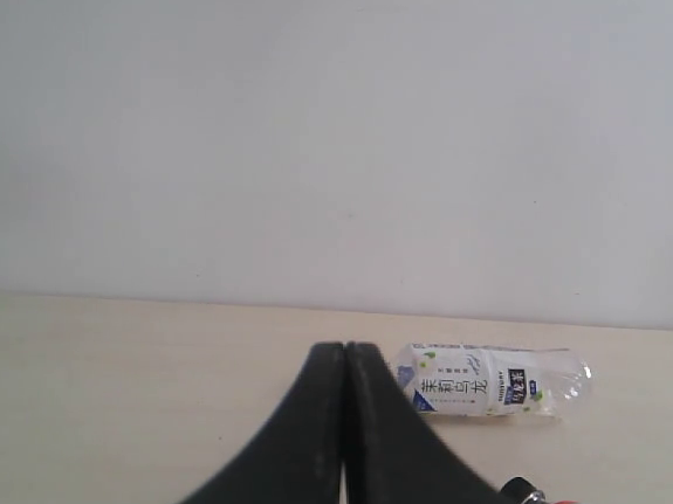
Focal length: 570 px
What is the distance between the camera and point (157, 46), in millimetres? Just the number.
602
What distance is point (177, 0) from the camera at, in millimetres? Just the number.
588
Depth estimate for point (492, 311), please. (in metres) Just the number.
0.767
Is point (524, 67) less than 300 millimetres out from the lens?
no
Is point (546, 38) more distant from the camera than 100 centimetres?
no
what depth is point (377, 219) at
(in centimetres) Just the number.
70.0
